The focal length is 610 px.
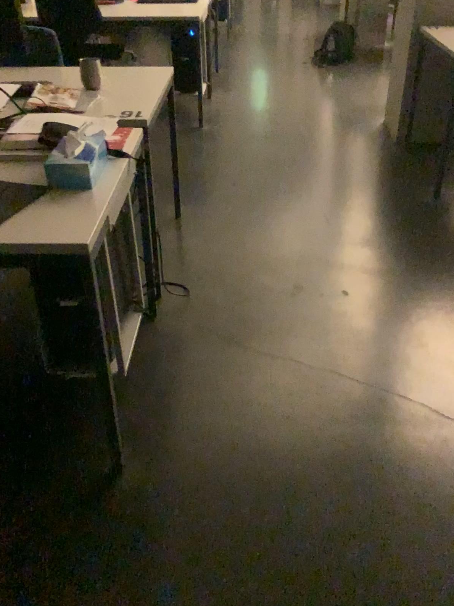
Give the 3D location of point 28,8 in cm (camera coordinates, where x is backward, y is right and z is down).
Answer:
(-358, -119, -175)

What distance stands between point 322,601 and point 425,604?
0.23 meters

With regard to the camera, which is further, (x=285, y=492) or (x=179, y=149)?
(x=179, y=149)

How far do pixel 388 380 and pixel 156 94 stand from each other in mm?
1381

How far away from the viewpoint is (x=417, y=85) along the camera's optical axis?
150 inches

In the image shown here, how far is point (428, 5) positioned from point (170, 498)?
10.9 ft

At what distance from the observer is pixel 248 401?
196 cm

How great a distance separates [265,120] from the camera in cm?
434

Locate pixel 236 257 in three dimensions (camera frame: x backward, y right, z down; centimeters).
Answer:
(-275, 4, -20)

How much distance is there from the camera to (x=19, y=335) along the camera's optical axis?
226cm

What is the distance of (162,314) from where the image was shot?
238 centimetres

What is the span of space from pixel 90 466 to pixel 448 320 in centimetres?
140

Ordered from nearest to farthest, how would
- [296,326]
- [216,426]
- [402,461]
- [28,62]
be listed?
[402,461]
[216,426]
[296,326]
[28,62]

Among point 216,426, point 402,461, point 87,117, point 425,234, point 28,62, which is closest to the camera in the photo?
point 402,461

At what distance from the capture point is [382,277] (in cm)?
258

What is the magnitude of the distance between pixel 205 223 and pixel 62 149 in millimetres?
1443

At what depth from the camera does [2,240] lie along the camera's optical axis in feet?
4.40

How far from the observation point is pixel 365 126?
166 inches

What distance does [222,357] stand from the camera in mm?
2150

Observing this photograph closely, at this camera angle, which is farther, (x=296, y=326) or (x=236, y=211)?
(x=236, y=211)

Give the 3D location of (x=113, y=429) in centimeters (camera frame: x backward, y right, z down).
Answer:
(-170, -31, 35)

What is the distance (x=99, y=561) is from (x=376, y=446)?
2.70 feet

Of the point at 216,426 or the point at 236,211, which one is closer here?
the point at 216,426
